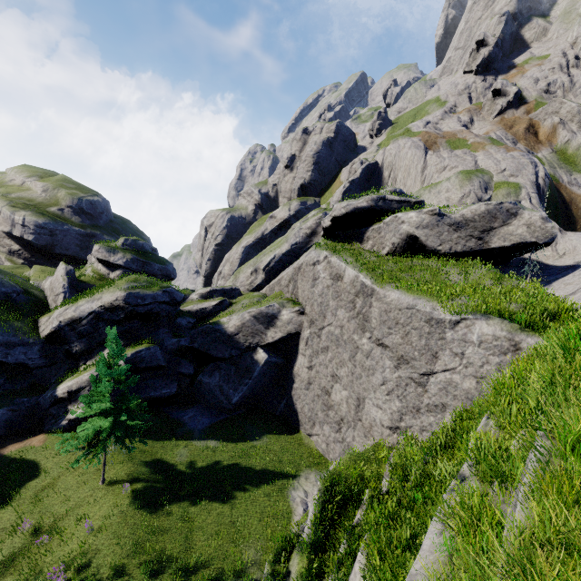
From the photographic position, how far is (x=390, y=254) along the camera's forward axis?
25875 millimetres

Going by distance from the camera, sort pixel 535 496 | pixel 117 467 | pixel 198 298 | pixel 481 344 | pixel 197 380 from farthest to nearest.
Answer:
pixel 198 298
pixel 197 380
pixel 117 467
pixel 481 344
pixel 535 496

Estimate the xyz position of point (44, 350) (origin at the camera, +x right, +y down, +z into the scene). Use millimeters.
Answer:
(-21793, 5358, 25781)

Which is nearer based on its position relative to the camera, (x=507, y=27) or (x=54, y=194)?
(x=54, y=194)

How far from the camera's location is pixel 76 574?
48.0ft

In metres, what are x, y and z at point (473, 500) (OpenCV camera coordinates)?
(3.33, 3.82, 5.28)

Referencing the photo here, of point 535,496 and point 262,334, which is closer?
point 535,496

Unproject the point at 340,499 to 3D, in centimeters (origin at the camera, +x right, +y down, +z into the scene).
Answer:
(257, 1067, 1481)

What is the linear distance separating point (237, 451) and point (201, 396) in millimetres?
9243

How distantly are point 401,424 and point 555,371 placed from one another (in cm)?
1444

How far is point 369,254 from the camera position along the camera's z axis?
26703mm

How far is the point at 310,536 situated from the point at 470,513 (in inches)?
453

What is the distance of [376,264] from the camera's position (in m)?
23.3

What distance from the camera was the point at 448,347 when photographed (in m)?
15.9

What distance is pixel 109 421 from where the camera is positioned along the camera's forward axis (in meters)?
18.4

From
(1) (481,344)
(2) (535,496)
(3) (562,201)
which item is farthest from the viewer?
(3) (562,201)

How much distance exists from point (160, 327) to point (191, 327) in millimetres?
3583

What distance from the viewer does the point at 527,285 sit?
1944 cm

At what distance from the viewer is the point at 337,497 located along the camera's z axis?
1473 centimetres

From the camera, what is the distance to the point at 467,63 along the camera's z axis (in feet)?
217

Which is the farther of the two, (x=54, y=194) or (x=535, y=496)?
(x=54, y=194)

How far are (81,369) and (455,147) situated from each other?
189 ft

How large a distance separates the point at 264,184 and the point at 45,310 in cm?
5409
